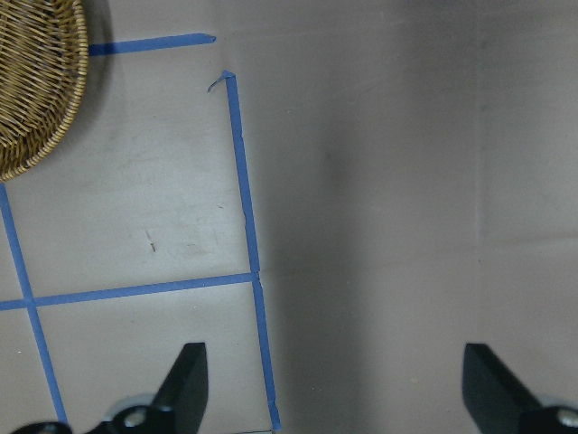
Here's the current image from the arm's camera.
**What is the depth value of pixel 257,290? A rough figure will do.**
44 cm from the camera.

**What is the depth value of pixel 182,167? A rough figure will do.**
41 cm from the camera.

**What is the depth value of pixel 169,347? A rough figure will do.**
46 cm from the camera.

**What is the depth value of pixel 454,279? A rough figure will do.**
45 cm from the camera.

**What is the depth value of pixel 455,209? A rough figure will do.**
44 cm from the camera.

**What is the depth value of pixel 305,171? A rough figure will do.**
42 cm from the camera.

